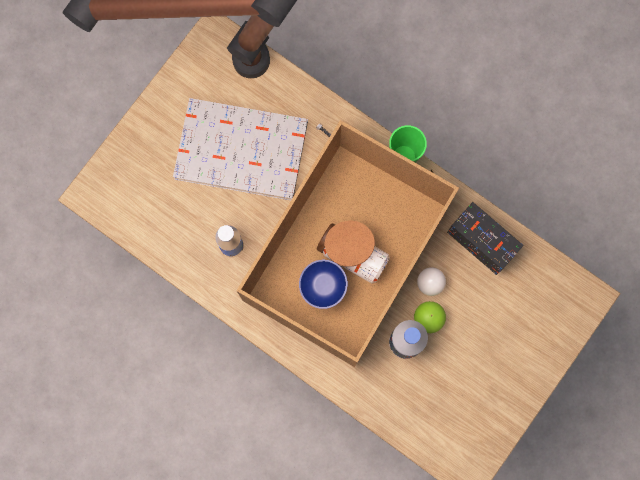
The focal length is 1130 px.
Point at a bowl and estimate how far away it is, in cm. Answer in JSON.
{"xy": [323, 284], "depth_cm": 221.2}
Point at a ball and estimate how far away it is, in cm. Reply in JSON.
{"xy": [431, 281], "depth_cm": 221.5}
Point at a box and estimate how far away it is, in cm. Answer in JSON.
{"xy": [484, 238], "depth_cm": 220.4}
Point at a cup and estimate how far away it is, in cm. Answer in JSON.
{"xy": [408, 142], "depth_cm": 229.0}
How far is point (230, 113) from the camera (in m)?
2.306
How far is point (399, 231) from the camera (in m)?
2.286
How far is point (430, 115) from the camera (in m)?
3.116
